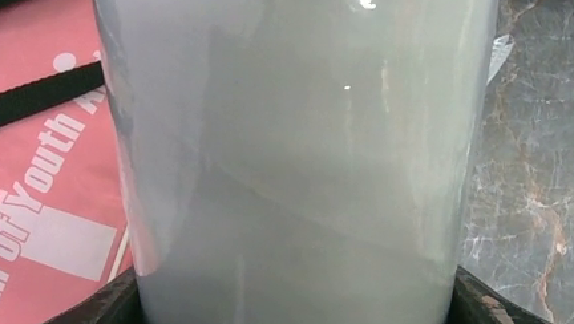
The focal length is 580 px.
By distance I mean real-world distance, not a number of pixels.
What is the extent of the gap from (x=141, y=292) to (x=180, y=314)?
0.053 ft

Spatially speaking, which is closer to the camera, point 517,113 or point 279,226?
point 279,226

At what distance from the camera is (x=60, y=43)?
30.5cm

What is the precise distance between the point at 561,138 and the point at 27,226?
28.9cm

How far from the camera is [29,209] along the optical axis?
28.4 cm

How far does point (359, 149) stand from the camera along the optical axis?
3.12 inches

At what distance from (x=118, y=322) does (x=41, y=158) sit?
20.8 centimetres

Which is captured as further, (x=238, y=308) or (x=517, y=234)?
(x=517, y=234)

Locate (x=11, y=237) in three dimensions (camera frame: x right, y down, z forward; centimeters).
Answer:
(-13.5, 3.7, 28.3)

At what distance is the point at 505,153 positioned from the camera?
0.321m

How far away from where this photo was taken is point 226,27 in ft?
0.239

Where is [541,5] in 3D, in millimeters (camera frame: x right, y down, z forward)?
(150, -92, 339)

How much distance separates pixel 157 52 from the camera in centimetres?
7.8

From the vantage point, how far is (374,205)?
8.4 cm

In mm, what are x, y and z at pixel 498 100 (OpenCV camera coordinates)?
(122, -35, 328)

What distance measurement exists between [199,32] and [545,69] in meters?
0.305

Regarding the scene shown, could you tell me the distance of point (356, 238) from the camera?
8.5 cm

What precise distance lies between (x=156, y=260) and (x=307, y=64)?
4.3cm

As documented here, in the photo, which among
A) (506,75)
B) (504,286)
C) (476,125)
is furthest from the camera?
(506,75)

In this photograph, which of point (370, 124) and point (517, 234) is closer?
point (370, 124)

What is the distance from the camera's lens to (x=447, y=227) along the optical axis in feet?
0.314

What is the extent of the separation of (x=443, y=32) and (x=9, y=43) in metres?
0.283

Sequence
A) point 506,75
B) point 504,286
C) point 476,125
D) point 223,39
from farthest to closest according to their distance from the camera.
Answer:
point 506,75, point 504,286, point 476,125, point 223,39
